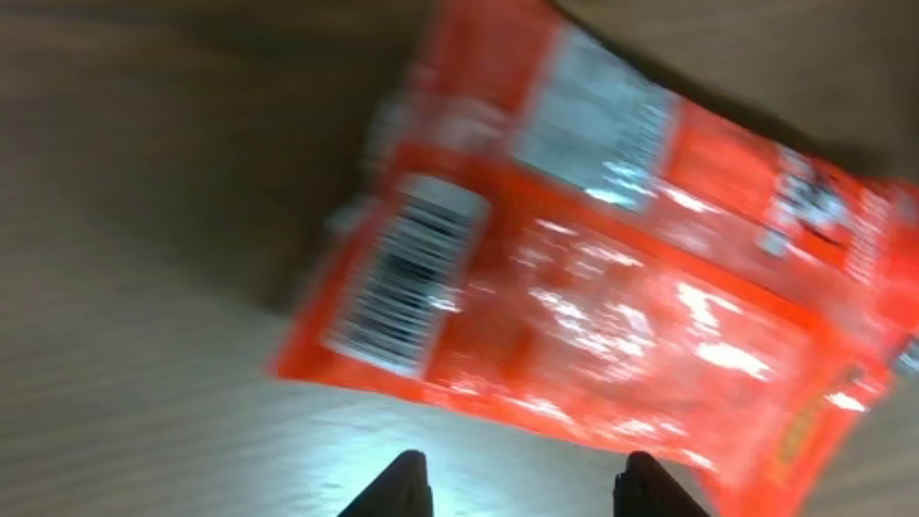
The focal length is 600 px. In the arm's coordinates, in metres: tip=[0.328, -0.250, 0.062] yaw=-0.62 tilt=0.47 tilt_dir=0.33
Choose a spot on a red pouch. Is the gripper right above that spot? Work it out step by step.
Red pouch: at (621, 282)
Going straight down, the gripper lands at: (462, 407)
Offset right in the picture ≈ 0.032 m
Offset up in the picture ≈ 0.029 m
Picture right, in the arm's axes = (cos(yaw), sin(yaw)) = (cos(-0.62), sin(-0.62)) = (0.814, -0.581)
Picture up, in the arm's axes = (-sin(yaw), cos(yaw)) = (0.581, 0.814)
Move = offset right · picture right + offset up · picture up = 0.032 · (0.814, -0.581) + 0.029 · (0.581, 0.814) = (0.043, 0.005) m
Goal = tip + move = (0.328, -0.250) + (0.043, 0.005) = (0.371, -0.245) m
Length of the move = √(0.043² + 0.005²) = 0.043 m
Lined up (within 0.02 m)? 0.043 ≥ 0.02, so no
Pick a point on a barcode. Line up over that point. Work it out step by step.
Barcode: at (389, 324)
Going straight down, the gripper lands at: (462, 407)
Offset right in the picture ≈ -0.017 m
Offset up in the picture ≈ 0.020 m
Picture right, in the arm's axes = (cos(yaw), sin(yaw)) = (cos(-0.62), sin(-0.62)) = (0.814, -0.581)
Picture up, in the arm's axes = (-sin(yaw), cos(yaw)) = (0.581, 0.814)
Move = offset right · picture right + offset up · picture up = -0.017 · (0.814, -0.581) + 0.020 · (0.581, 0.814) = (-0.002, 0.026) m
Goal = tip + move = (0.328, -0.250) + (-0.002, 0.026) = (0.326, -0.224) m
Length of the move = √((-0.002)² + 0.026²) = 0.026 m
Lined up before moving (within 0.02 m)? 0.026 ≥ 0.02, so no
